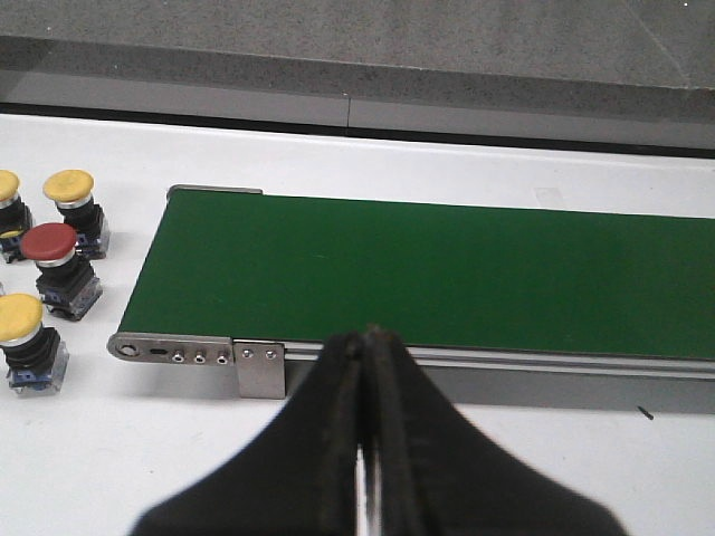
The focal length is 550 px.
Depth comparison between point x=499, y=47 and point x=343, y=258: which is farther?
point x=499, y=47
Depth comparison between point x=535, y=114 and point x=344, y=499: which is farther?
point x=535, y=114
Depth comparison between point x=613, y=233 and point x=317, y=133: which is farther?
point x=317, y=133
